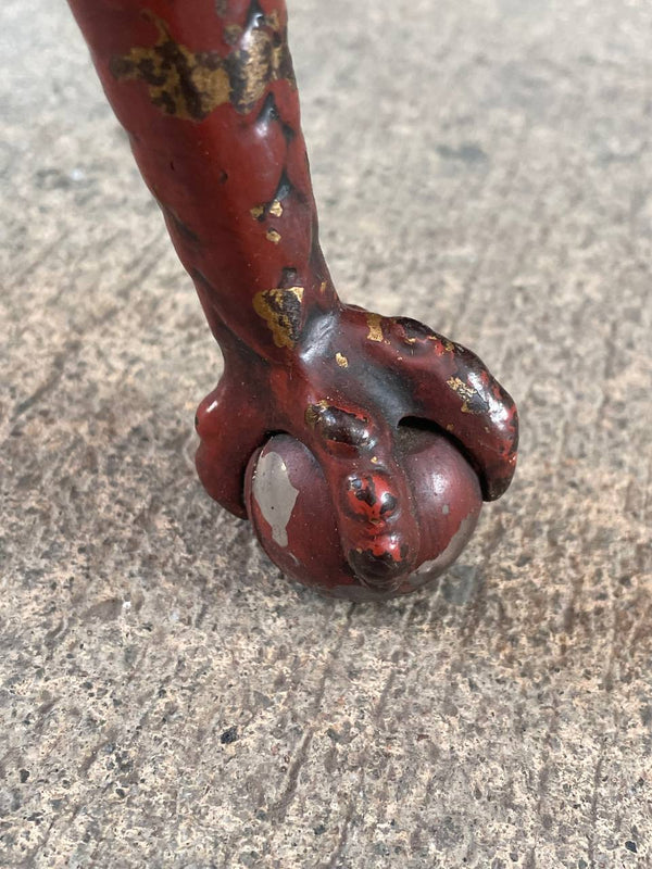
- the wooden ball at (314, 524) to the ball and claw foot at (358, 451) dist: 0.8 inches
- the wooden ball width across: 1.7 inches
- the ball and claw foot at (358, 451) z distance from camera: 10.7 inches
